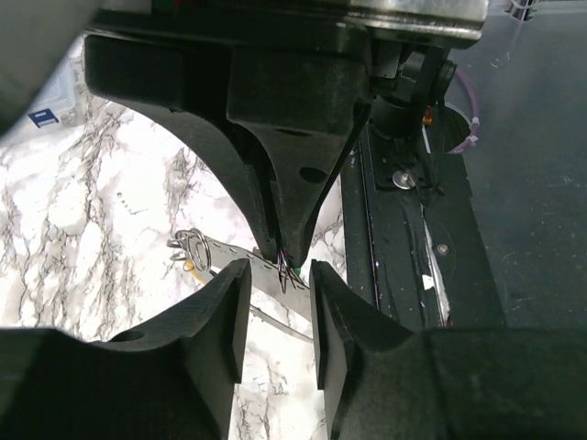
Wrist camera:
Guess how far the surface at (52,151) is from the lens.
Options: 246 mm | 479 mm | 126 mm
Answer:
479 mm
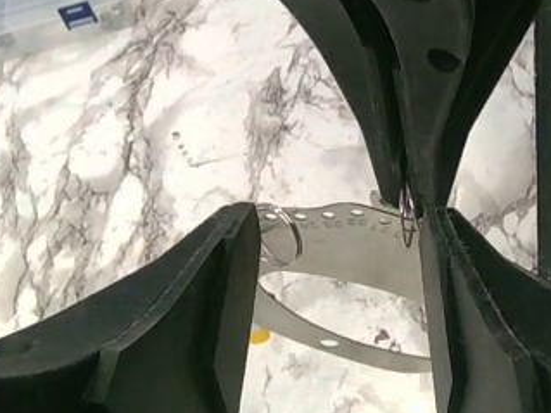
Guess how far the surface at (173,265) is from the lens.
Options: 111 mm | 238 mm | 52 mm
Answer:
111 mm
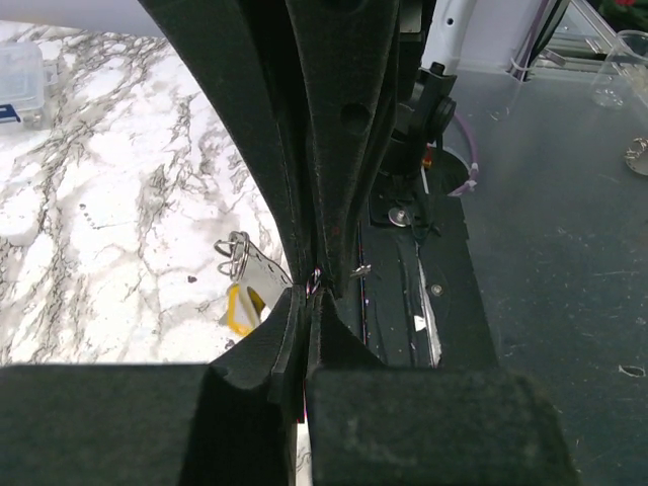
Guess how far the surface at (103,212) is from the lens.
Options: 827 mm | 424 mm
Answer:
424 mm
